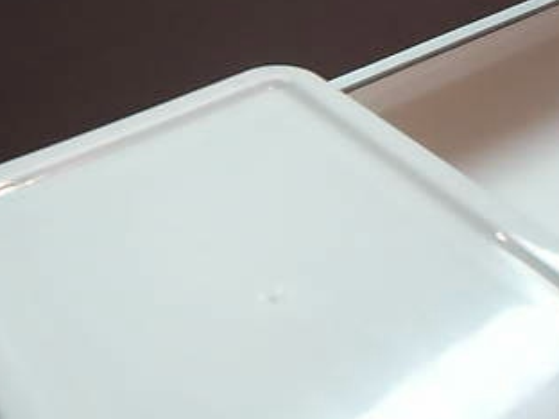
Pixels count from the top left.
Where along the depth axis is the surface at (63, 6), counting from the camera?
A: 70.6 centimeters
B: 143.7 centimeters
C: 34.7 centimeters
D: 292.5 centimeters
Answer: C: 34.7 centimeters
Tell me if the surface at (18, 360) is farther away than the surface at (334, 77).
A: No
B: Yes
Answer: A: No
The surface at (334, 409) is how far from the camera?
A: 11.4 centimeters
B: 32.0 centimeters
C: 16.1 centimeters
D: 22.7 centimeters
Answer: C: 16.1 centimeters
